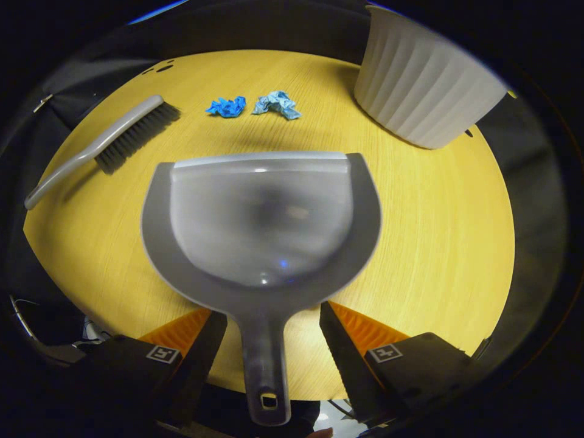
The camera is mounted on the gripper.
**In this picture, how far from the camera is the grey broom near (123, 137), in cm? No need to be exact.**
17 centimetres.

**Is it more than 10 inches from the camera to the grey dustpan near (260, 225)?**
No.

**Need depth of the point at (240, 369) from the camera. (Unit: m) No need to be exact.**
0.13 metres.

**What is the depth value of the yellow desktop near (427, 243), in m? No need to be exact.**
0.19 metres.

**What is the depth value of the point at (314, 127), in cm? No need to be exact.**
23 centimetres.

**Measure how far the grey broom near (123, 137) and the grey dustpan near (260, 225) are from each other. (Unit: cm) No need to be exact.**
25 centimetres.

